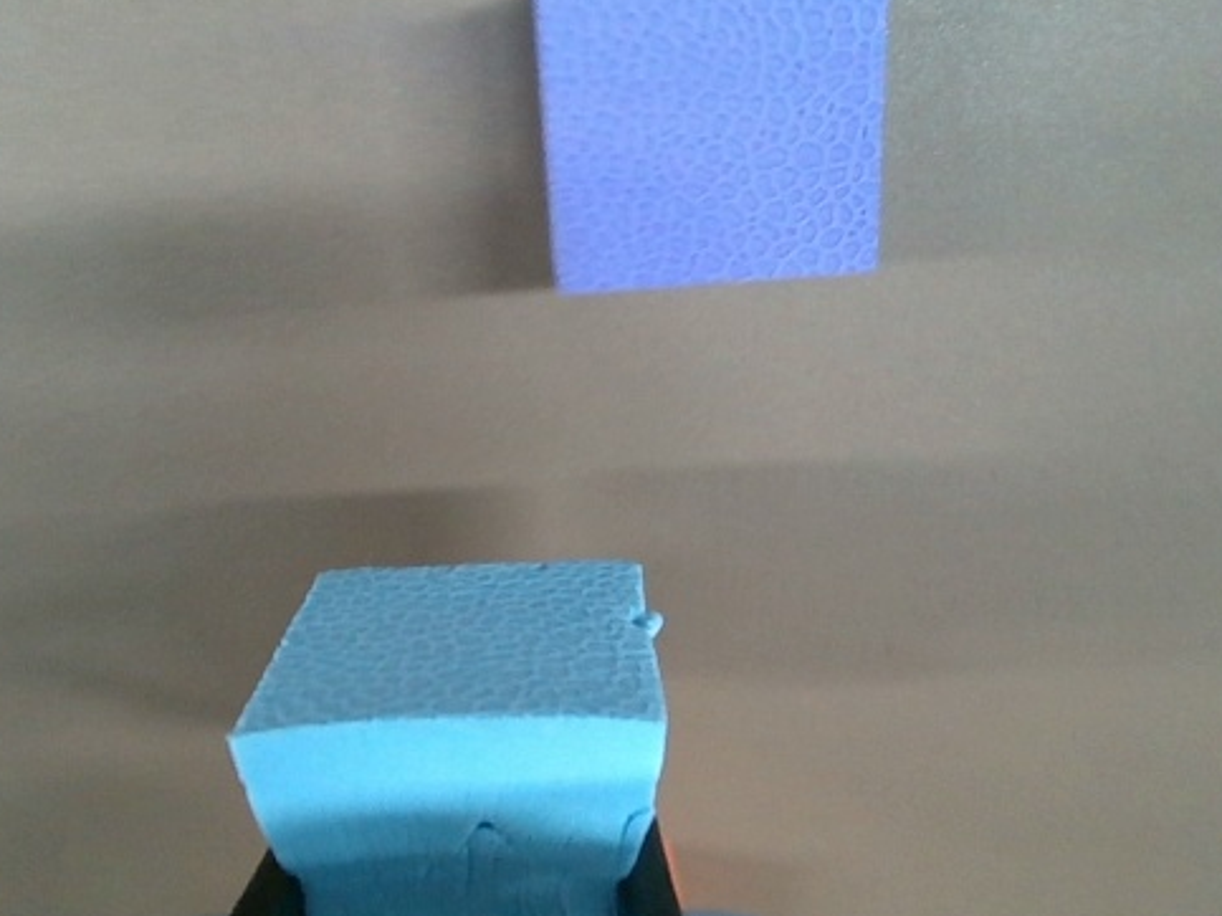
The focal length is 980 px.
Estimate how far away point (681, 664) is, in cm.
27.9
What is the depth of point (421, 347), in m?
0.245
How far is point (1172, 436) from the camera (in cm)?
25.3
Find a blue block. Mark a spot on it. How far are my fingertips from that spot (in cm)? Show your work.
Where the fingertips would meet: pixel (470, 869), depth ≈ 16.4 cm
Blue block: pixel (712, 51), depth ≈ 16.4 cm
Ahead = object depth - fingertip depth = 16.4 - 16.4 = 0.0 cm
Right of the fingertips ≈ 4.1 cm
Down from the fingertips ≈ -13.8 cm
Total distance = √(ahead² + right² + down²) = √(0.0² + 4.1² + (-13.8)²) = 14.4 cm
